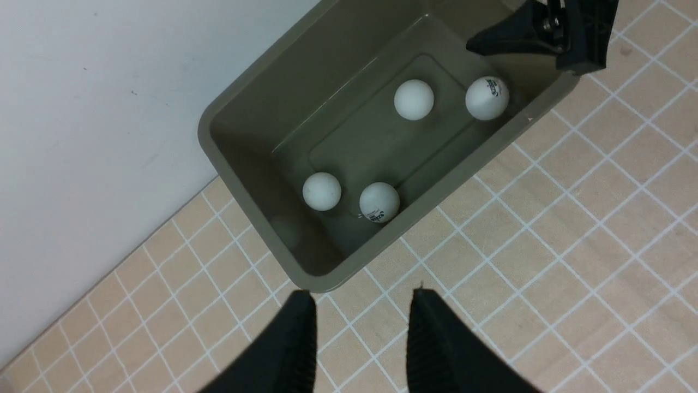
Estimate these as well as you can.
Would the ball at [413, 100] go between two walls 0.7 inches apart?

no

